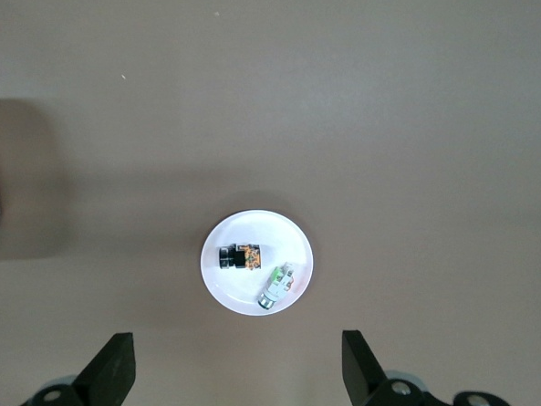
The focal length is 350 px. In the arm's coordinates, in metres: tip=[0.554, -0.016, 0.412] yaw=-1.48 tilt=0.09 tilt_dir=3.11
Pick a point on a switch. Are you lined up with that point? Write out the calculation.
Switch: pixel (240, 256)
Going straight down, the gripper lands at: (254, 193)
Gap right in the image ≈ -0.024 m
Gap up in the image ≈ -0.098 m
Image right, in the arm's axes = (cos(yaw), sin(yaw)) = (cos(-1.48), sin(-1.48)) = (0.091, -0.996)
Image up, in the arm's axes = (-sin(yaw), cos(yaw)) = (0.996, 0.091)
Move = gap right × image right + gap up × image up = -0.024 × (0.091, -0.996) + (-0.098) × (0.996, 0.091) = (-0.100, 0.015) m
Target = tip + move = (0.554, -0.016) + (-0.100, 0.015) = (0.454, -0.001) m
Distance to move = √((-0.100)² + 0.015²) = 0.101 m
Lined up (within 0.02 m)? 0.101 ≥ 0.02, so no
